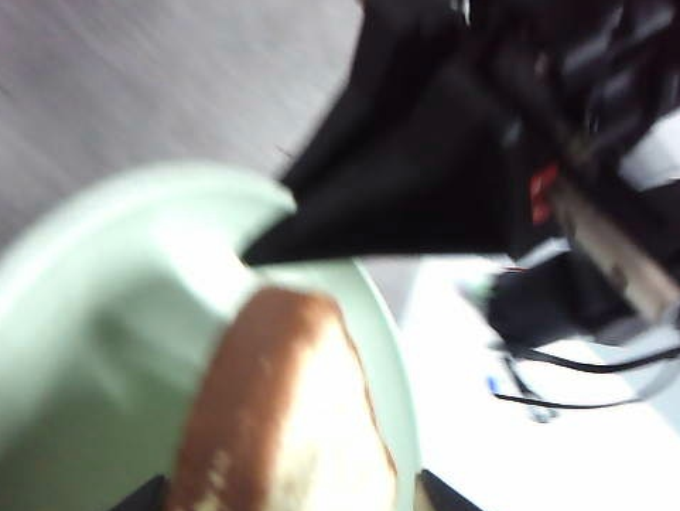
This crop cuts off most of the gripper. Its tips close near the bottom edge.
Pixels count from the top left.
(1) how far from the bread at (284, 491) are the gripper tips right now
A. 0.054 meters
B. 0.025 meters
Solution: B.
